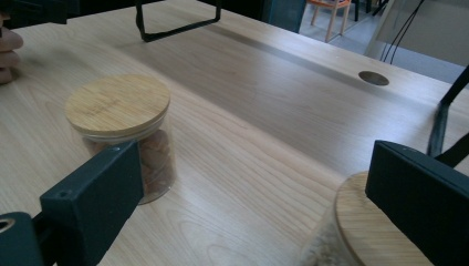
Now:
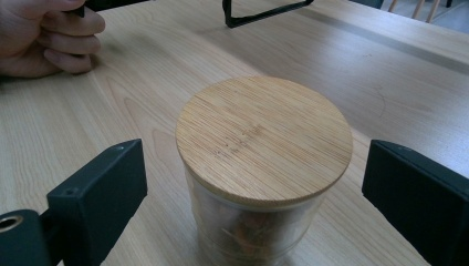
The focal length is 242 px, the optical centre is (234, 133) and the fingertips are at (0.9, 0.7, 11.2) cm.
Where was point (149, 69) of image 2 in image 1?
[69, 78]
